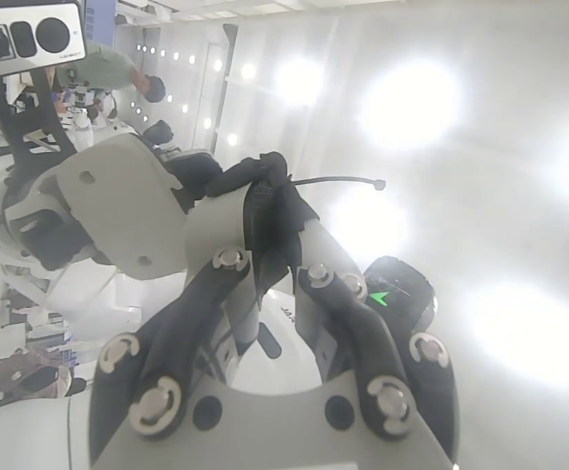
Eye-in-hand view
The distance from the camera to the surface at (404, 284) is 683 mm.
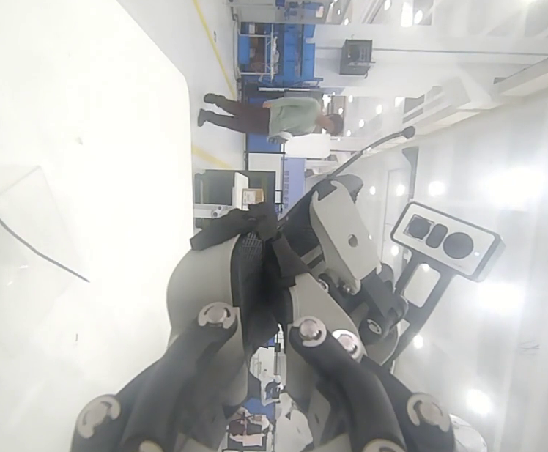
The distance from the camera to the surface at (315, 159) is 6426 mm.
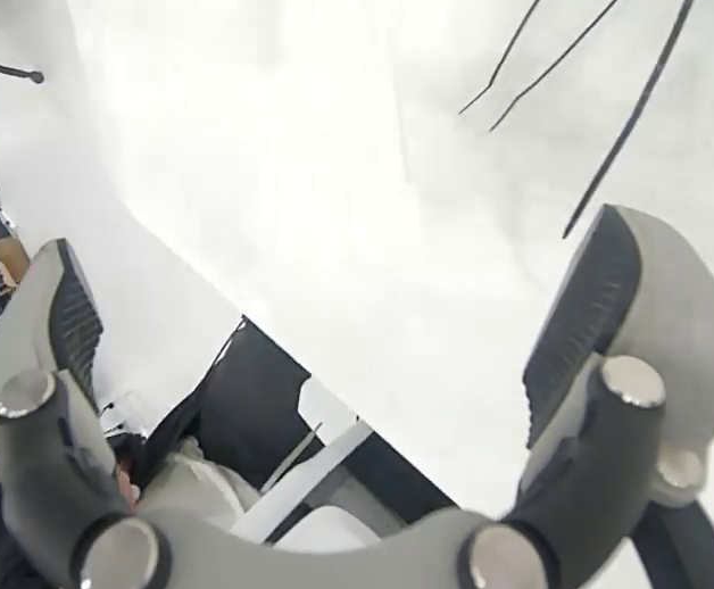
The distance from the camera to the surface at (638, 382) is 76 mm.
